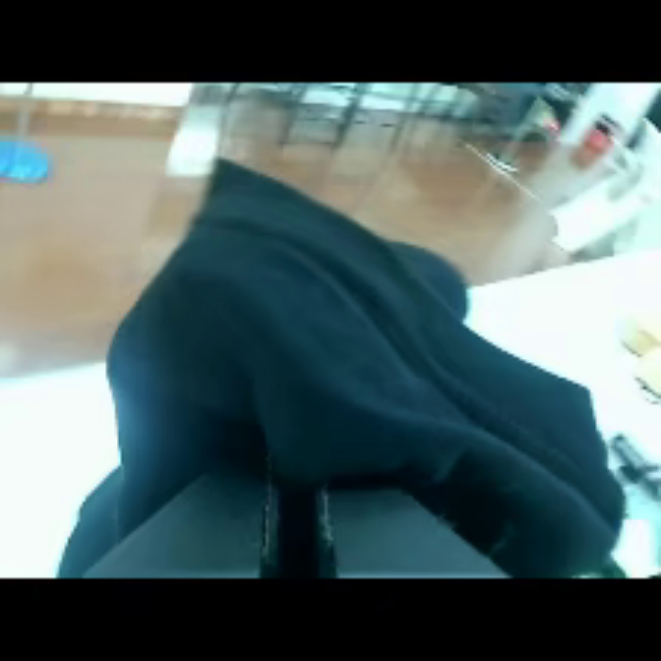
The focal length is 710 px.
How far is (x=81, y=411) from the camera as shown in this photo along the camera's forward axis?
0.783 m

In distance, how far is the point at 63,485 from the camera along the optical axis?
703 mm

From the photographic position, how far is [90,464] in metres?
0.736

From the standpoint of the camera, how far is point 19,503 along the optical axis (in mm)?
667

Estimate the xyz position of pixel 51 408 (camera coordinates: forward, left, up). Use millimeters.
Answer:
(767, 278, -72)

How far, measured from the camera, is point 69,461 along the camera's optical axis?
727 mm

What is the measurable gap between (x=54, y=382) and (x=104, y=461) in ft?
0.387

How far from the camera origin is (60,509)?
2.236 feet

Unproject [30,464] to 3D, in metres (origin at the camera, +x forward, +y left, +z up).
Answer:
(0.704, 0.275, -0.122)

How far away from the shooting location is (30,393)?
30.29 inches

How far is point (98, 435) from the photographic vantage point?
2.524 ft

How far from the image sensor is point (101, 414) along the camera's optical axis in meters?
0.794

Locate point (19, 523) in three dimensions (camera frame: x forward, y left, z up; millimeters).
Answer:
(651, 265, -167)
